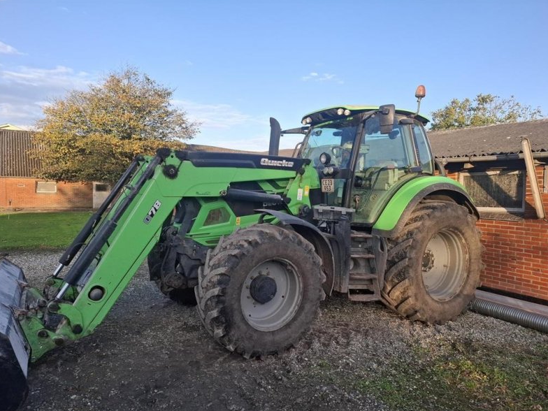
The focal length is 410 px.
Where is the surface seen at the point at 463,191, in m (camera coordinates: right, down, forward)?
(2.60, -0.19, 5.59)

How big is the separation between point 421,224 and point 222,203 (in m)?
2.43

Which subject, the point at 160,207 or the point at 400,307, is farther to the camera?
the point at 400,307

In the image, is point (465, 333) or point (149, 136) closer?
point (465, 333)

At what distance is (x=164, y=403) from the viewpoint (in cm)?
319

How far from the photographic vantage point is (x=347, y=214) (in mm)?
5076

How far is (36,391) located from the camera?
130 inches

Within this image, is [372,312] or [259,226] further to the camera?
[372,312]

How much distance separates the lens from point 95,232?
442cm

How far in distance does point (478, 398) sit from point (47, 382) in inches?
143

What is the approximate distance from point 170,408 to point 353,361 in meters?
1.82

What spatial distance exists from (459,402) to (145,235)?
3.11 meters

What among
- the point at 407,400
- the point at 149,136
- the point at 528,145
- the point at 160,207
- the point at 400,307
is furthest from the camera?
the point at 149,136

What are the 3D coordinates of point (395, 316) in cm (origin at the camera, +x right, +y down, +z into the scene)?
(162, 148, 544)

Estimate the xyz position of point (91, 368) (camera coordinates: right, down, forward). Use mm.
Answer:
(-1672, 1492, 3735)

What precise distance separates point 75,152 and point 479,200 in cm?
1769

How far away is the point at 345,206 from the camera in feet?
17.1

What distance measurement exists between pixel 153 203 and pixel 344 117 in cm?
280

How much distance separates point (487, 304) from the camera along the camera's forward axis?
5.80 metres

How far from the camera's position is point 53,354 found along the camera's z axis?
13.0ft

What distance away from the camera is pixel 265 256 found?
3870 millimetres

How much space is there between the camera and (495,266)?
7.40 meters

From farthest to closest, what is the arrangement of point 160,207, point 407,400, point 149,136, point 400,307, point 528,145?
point 149,136 > point 528,145 > point 400,307 > point 160,207 > point 407,400
